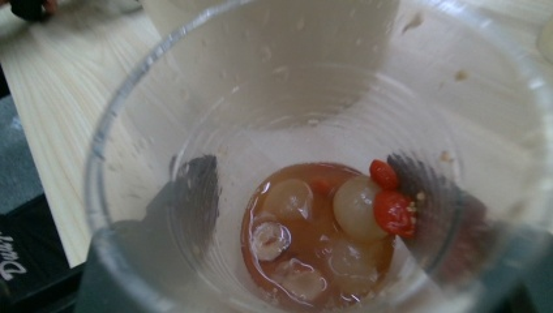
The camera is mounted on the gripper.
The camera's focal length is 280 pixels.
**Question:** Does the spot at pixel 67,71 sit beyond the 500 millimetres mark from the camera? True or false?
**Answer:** False

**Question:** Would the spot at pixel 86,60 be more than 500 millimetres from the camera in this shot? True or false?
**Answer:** False

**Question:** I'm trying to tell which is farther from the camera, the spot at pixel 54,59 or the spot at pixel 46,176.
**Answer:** The spot at pixel 54,59

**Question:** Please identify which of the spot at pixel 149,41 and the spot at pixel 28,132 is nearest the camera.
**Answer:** The spot at pixel 28,132

